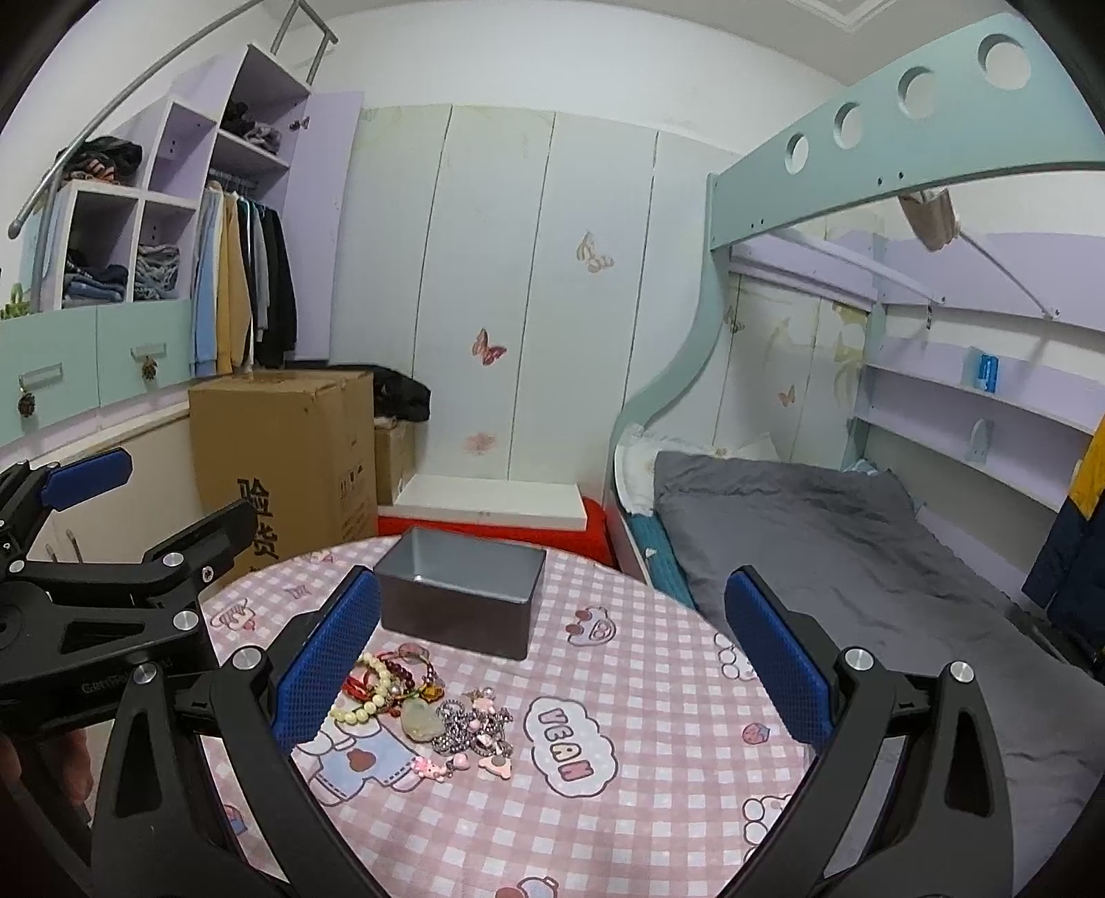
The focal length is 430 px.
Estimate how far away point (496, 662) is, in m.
0.337
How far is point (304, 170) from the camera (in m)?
1.147
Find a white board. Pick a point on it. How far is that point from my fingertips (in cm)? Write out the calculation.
Where the fingertips would meet: at (555, 567), depth ≈ 12.9 cm
White board: at (592, 226), depth ≈ 137.1 cm
Ahead = object depth − fingertip depth = 137.1 − 12.9 = 124.2 cm
Right of the fingertips ≈ 14.6 cm
Down from the fingertips ≈ -82.8 cm
Total distance = √(ahead² + right² + down²) = √(124.2² + 14.6² + (-82.8)²) = 150.0 cm
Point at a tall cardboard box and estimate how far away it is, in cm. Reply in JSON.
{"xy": [285, 441], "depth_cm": 82.0}
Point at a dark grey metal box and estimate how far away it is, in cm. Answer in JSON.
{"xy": [454, 590], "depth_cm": 32.9}
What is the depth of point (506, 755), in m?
0.237
